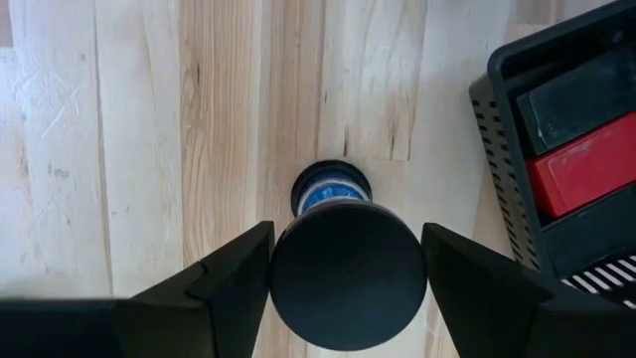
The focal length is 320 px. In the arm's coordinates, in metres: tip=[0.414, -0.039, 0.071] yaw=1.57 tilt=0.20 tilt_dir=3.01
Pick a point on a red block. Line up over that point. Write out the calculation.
Red block: pixel (588, 167)
Spot straight below the gripper: (349, 235)
Offset right in the image ≈ 0.134 m
Offset up in the image ≈ 0.016 m
Image right, in the arm's axes = (cos(yaw), sin(yaw)) = (cos(1.57), sin(1.57)) = (0.001, 1.000)
Image up, in the arm's axes = (-sin(yaw), cos(yaw)) = (-1.000, 0.001)
Move = offset right × image right + offset up × image up = 0.134 × (0.001, 1.000) + 0.016 × (-1.000, 0.001) = (-0.016, 0.134) m
Goal = tip + move = (0.414, -0.039) + (-0.016, 0.134) = (0.398, 0.095) m
Length of the move = √((-0.016)² + 0.134²) = 0.135 m
Lined up already (within 0.02 m)? 0.135 ≥ 0.02, so no
